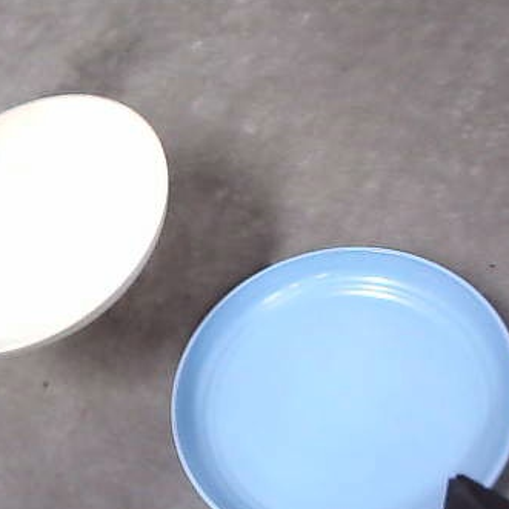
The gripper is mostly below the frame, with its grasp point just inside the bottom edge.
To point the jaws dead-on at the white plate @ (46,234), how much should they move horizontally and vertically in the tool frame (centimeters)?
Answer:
left by 9.4 cm and down by 3.2 cm
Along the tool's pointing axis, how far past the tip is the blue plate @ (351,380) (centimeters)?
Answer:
about 27.8 cm
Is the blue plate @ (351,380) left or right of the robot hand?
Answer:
right
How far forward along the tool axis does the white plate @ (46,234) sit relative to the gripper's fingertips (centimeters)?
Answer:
about 34.2 cm
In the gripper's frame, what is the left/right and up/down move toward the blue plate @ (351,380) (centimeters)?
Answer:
right by 9.7 cm and down by 10.8 cm
